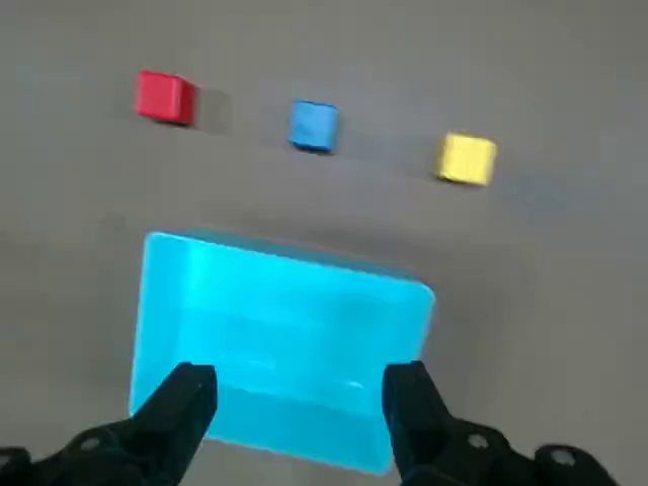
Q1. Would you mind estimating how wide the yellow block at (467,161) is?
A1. 5.8 centimetres

